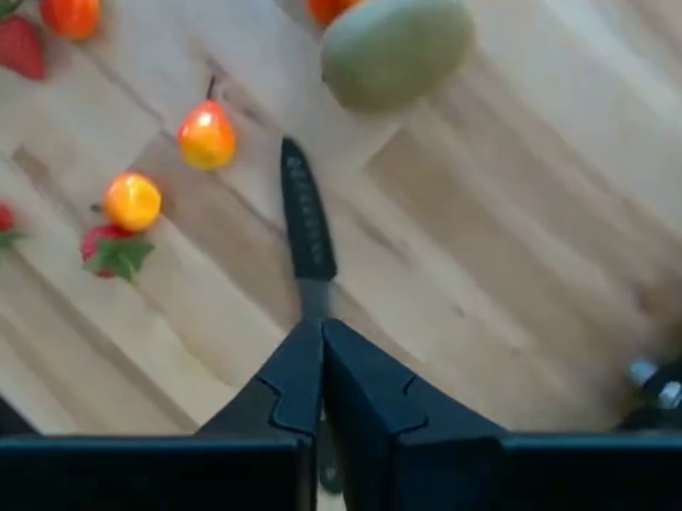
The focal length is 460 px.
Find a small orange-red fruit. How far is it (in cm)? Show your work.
Location: (205, 138)
Endpoints: (192, 109), (221, 166)
Apparent size = √((221 - 192)² + (166 - 109)²) = 64 px
Actual size ≈ 3.4 cm
Depth = focal length · actual size / apparent size = 460 · 3.4 / 64 = 24.4 cm
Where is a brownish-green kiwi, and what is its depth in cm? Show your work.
Location: (395, 51)
Endpoints: (321, 56), (466, 56)
Apparent size = 466 - 321 = 145 px
Actual size ≈ 6.5 cm
Depth = focal length · actual size / apparent size = 460 · 6.5 / 145 = 20.6 cm
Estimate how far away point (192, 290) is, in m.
0.285
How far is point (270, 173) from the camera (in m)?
0.262
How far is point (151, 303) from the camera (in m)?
0.292
